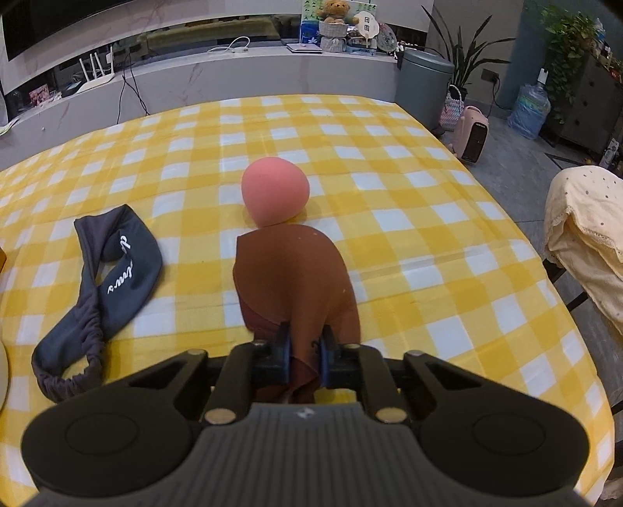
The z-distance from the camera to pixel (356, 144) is 30 cm.
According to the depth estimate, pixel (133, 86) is 94 cm from the camera.
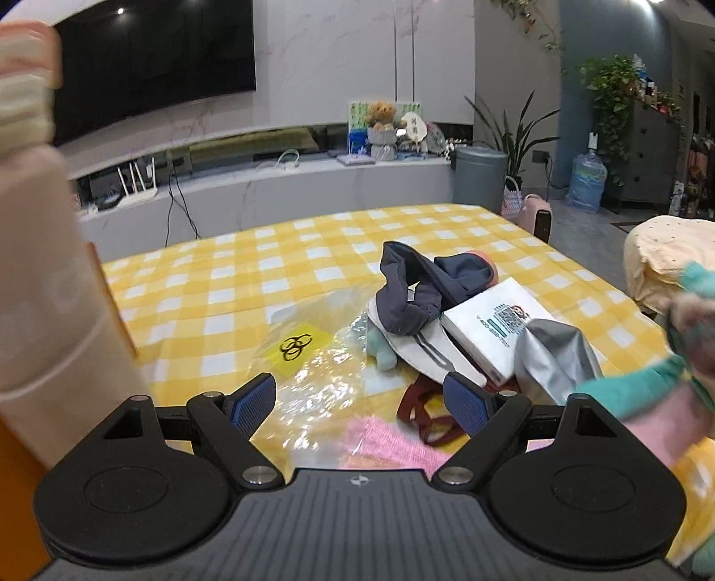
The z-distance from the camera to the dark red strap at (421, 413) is 20 cm.
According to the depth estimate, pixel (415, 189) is 148 cm from the camera.
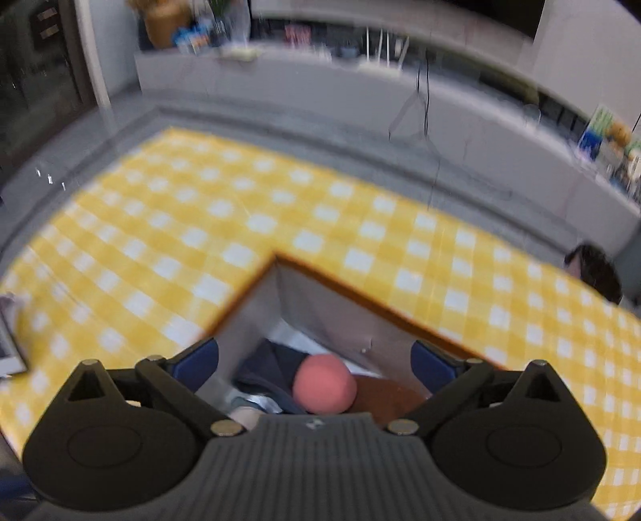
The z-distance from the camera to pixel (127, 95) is 164 cm.
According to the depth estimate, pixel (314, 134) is 124 cm from the camera.
